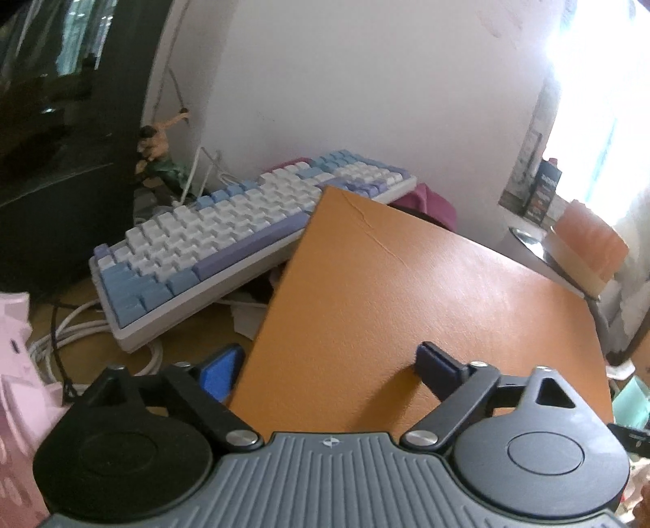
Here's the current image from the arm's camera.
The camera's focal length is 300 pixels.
Input: Which is nearer to us in this shot, the point at (156, 46) or the point at (257, 66)?
Output: the point at (156, 46)
Input: In terms of depth, which comes first from the camera: the point at (79, 322) or the point at (547, 74)?
Output: the point at (79, 322)
Input: How far apart, point to point, are the point at (516, 244) and the point at (79, 322)? No need to be exact.
Output: 486 millimeters
Input: How far away from the viewer does the point at (213, 41) sit? No need to be exact.
Output: 371 millimeters
Input: How far does the point at (526, 193) lie from the point of view of this shot? No need to be exact.
Output: 477 millimeters
Input: What's the distance to the point at (516, 244) from the camera position? No need to be exact.
Output: 351 millimeters
